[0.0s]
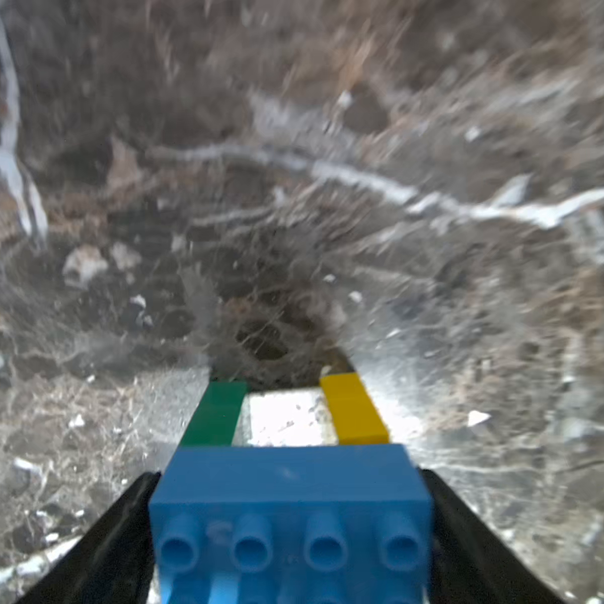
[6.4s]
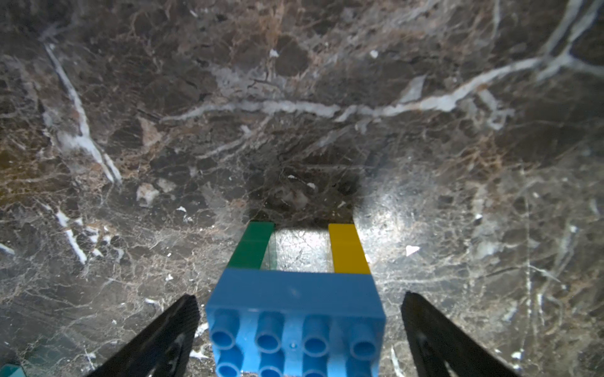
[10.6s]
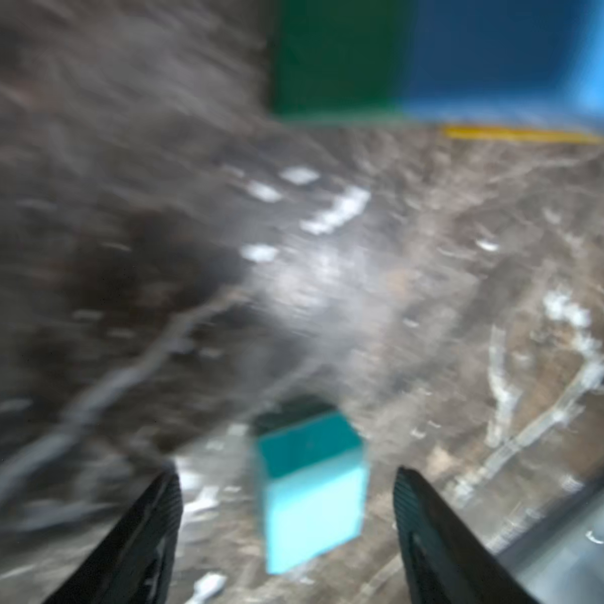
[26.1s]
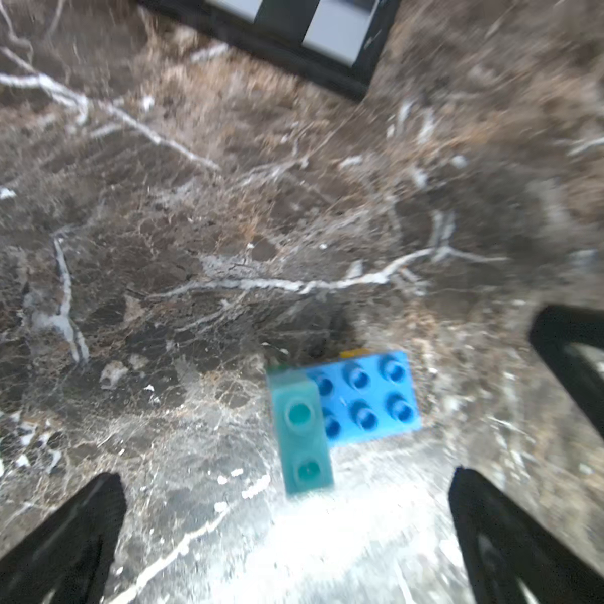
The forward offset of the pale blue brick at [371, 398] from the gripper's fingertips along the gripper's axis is 50 millimeters.
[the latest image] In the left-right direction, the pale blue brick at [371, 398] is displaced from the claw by 39 millimeters right.
